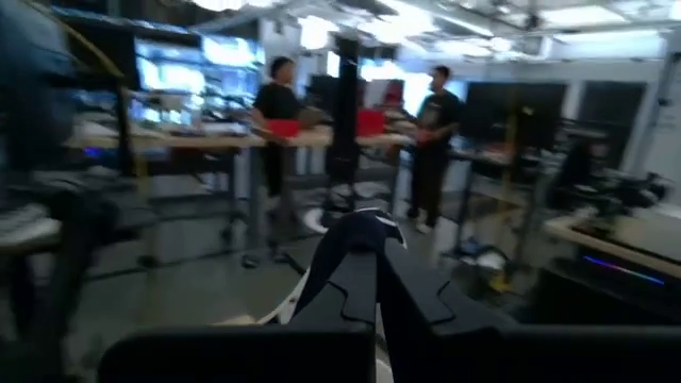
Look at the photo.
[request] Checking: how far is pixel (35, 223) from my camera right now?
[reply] About 0.482m.
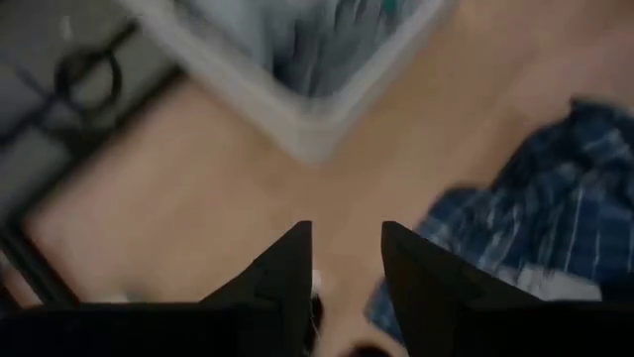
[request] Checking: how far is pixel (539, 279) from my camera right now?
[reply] About 0.325m.
